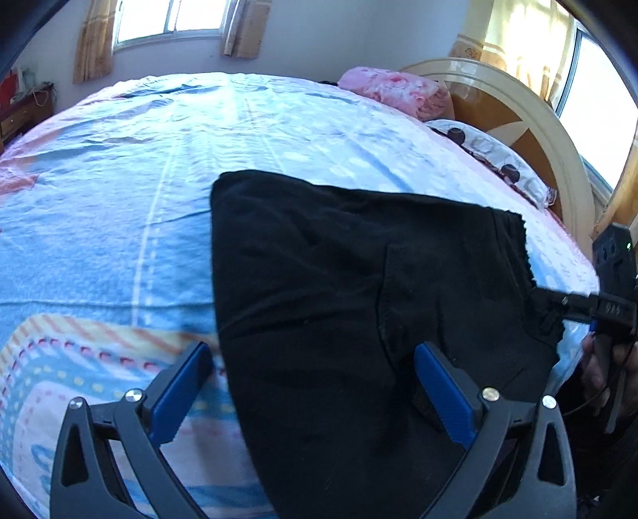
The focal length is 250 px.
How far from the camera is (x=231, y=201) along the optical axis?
131mm

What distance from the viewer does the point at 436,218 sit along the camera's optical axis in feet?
0.57

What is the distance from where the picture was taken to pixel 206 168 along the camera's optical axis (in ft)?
0.69

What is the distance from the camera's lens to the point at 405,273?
0.14 meters

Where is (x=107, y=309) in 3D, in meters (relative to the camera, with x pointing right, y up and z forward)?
(-0.117, -0.021, 0.102)

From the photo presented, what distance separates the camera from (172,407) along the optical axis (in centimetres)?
6.6

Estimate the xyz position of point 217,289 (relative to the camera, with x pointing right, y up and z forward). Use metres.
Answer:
(-0.042, -0.008, 0.104)

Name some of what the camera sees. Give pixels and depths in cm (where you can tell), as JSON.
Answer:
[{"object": "spotted pillow", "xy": [490, 159], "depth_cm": 66.6}, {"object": "round headboard", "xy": [518, 115]}]

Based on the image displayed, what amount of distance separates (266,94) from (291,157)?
416mm

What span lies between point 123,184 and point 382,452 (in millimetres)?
279

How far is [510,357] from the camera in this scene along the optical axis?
119mm

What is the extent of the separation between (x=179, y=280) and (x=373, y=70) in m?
1.49

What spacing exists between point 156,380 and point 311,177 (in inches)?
8.86

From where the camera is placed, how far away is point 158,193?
6.73 inches

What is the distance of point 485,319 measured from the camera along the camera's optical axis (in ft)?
0.44

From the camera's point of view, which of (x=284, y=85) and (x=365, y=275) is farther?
(x=284, y=85)

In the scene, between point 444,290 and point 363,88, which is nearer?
point 444,290

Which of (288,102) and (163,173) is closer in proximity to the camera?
(163,173)
